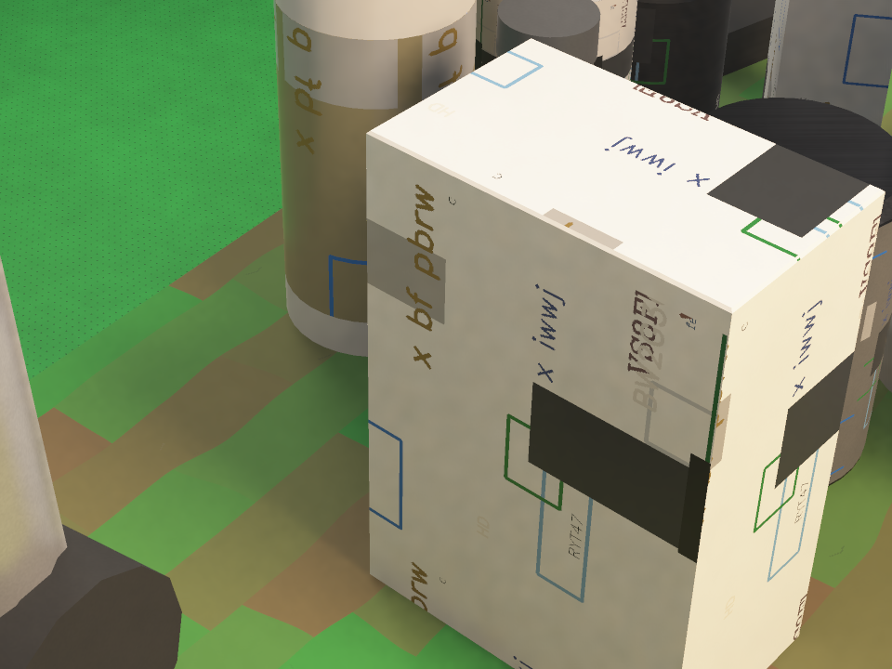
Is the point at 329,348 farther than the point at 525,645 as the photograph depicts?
Yes

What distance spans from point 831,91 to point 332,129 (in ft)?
0.636

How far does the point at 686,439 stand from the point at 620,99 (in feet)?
0.316

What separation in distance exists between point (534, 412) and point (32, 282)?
4.655 ft

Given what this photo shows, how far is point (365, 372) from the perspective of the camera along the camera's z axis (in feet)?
2.143

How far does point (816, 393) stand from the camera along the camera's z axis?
0.483m

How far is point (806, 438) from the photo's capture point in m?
0.492

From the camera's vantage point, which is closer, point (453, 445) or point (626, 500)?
point (626, 500)

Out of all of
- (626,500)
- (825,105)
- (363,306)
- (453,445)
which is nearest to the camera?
(626,500)

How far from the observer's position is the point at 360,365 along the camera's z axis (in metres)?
0.656

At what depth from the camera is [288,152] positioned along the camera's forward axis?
0.628 m

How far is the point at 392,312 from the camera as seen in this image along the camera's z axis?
50.6cm

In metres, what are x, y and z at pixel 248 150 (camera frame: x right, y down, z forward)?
(-0.213, -0.198, 2.029)

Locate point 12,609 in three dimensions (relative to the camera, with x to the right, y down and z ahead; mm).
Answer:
(-90, 57, 393)

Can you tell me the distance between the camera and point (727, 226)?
44.7 centimetres

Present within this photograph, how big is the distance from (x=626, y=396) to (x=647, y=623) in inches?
2.81

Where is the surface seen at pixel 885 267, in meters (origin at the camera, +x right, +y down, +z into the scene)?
(0.130, -0.020, 0.557)

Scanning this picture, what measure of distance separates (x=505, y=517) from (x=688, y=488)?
0.072 meters

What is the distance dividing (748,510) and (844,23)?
249 millimetres

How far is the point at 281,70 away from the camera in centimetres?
61.2

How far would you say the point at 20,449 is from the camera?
375 mm

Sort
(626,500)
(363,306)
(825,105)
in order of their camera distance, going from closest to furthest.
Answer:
(626,500) < (825,105) < (363,306)

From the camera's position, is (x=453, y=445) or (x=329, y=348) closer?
(x=453, y=445)
